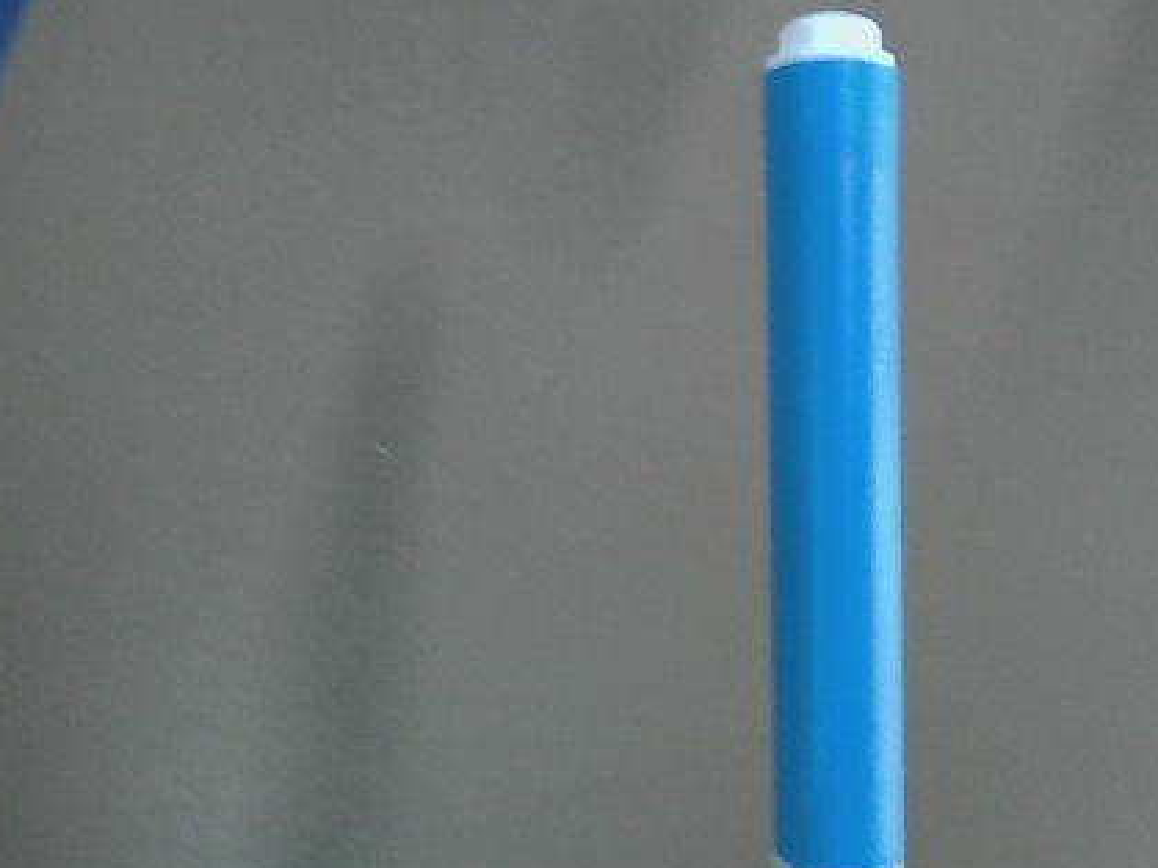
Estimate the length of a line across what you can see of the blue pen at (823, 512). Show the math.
Physical size ~ 1.4 cm
Opposite edges: (772, 513), (900, 512)
Size in pixels = sqrt((900 - 772)**2 + (513 - 512)**2) = 128 px
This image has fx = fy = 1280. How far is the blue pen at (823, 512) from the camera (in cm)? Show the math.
Distance from the camera = focal length * physical size / size in pixels = 1280 * 1.4 / 128 = 14.0 cm
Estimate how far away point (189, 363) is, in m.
0.264
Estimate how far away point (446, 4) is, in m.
0.270
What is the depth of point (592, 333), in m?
0.293
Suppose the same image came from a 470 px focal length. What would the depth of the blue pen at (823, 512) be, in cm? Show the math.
Distance from the camera = focal length * physical size / size in pixels = 470 * 1.4 / 128 = 5.1 cm
